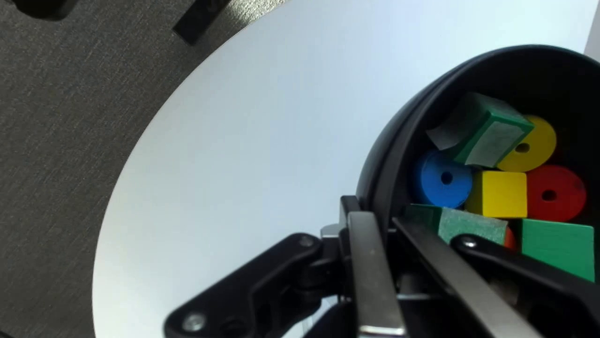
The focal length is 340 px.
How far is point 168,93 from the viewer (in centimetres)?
110.5

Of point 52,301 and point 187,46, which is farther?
point 52,301

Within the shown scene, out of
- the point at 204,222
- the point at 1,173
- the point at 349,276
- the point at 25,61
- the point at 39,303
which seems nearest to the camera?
the point at 349,276

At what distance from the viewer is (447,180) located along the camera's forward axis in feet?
0.624

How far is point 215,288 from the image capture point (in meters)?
0.092

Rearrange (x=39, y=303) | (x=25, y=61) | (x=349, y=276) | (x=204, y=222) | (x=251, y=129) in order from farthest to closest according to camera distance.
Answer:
1. (x=39, y=303)
2. (x=25, y=61)
3. (x=204, y=222)
4. (x=251, y=129)
5. (x=349, y=276)

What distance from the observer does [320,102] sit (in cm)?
41.3

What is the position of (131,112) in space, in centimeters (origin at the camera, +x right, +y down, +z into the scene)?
(-55.3, -18.8, 111.6)

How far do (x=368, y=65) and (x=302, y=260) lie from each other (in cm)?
34.3

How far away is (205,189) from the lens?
43.3cm

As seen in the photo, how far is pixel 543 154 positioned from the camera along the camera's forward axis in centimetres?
18.6

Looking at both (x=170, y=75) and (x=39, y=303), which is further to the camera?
(x=39, y=303)

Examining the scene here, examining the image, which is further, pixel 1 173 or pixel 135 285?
pixel 1 173

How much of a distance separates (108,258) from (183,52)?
79.8 cm

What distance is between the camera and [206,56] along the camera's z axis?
1.082 metres

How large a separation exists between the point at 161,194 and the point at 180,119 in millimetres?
99

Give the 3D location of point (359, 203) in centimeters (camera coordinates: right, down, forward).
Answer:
(2.7, 1.5, 16.0)

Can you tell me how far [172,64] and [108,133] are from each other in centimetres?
31.6

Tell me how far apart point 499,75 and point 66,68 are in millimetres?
1246

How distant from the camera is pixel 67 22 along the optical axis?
102.9cm

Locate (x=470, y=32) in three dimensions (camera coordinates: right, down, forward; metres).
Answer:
(0.198, -0.162, 0.403)

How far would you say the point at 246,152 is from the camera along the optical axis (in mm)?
423

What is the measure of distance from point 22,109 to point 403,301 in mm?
1374
